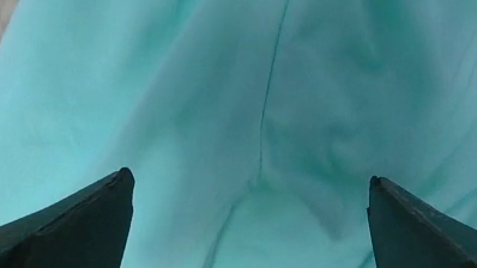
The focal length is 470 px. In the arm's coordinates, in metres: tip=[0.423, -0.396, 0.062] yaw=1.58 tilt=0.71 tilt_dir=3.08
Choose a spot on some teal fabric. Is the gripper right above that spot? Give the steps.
Teal fabric: at (263, 24)
Where the gripper would land: (247, 154)
Offset right in the image: about 0.005 m
Offset up in the image: about 0.051 m
Image right, in the arm's axes = (cos(yaw), sin(yaw)) = (cos(1.58), sin(1.58)) = (-0.009, 1.000)
Image up, in the arm's axes = (-sin(yaw), cos(yaw)) = (-1.000, -0.009)
Move = offset right * image right + offset up * image up = 0.005 * (-0.009, 1.000) + 0.051 * (-1.000, -0.009) = (-0.051, 0.005) m
New position = tip + move = (0.423, -0.396) + (-0.051, 0.005) = (0.372, -0.391) m
Distance to move = sqrt((-0.051)^2 + 0.005^2) = 0.051 m
Lined up (within 0.02 m)? 0.051 >= 0.02, so no
